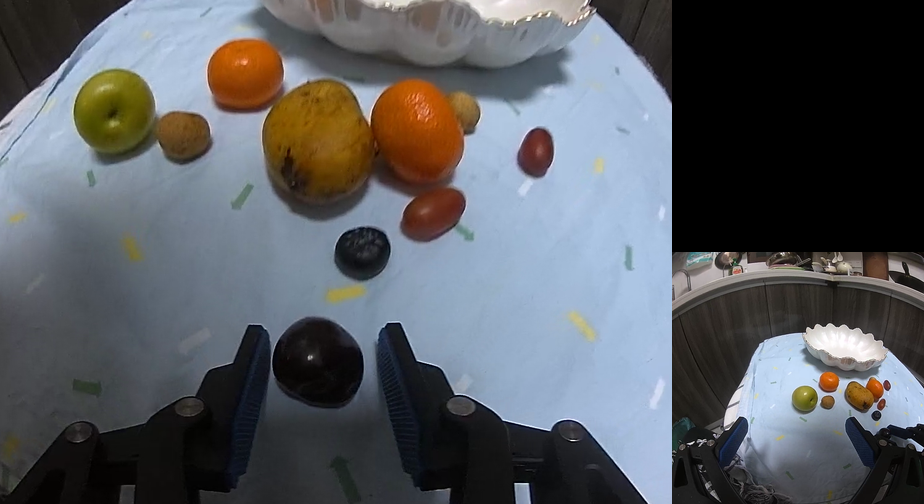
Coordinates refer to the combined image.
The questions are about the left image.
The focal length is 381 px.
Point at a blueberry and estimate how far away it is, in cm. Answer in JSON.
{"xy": [362, 251], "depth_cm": 14.1}
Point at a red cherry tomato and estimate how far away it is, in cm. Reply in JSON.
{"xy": [433, 204], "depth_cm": 14.8}
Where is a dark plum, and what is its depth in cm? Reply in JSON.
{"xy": [318, 368], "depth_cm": 10.3}
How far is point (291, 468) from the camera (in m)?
0.104
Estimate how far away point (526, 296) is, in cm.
13.6
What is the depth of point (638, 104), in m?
0.216
